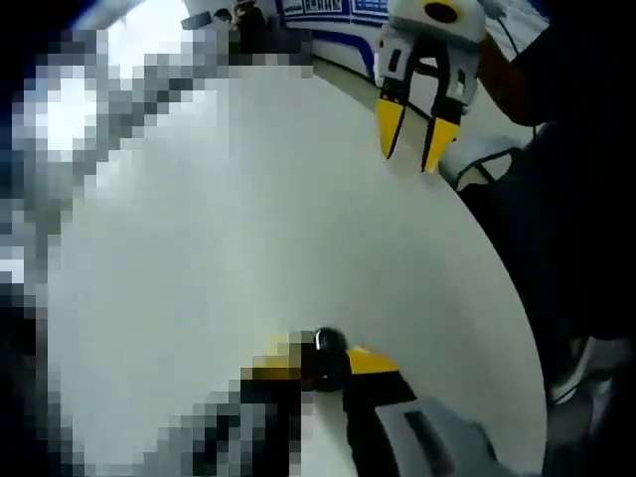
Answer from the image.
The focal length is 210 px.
I'd like to know the distance between the white table @ (248, 219) and the spot at (185, 393). Give it in inches. Digits only.
6.5

I'd like to know the distance between the black earbud @ (328, 346) and the spot at (367, 312). Give it in inches. Digits only.
1.4

I'd like to know the distance between the spot at (307, 249) and the spot at (334, 128). Give it in inches. Digits only.
5.8

I'd like to know the distance between the spot at (182, 231) and the spot at (172, 289). Give it in inches. Digits only.
2.3

If I'm looking through this camera, how far away is the black earbud @ (328, 346) in inches? Digits only.
4.6

